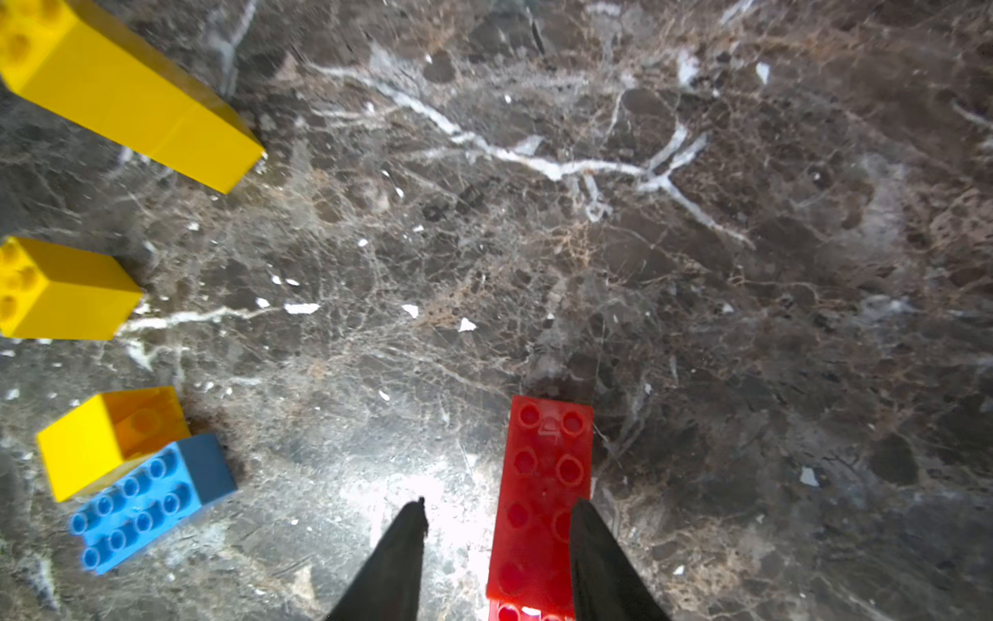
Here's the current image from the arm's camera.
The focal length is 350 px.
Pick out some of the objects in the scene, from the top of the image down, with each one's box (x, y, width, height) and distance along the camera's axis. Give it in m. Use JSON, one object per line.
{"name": "yellow toy brick", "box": [37, 387, 153, 114], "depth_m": 0.152}
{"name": "red toy brick", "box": [487, 396, 106, 225], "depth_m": 0.119}
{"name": "blue toy brick", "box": [69, 434, 167, 140], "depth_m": 0.159}

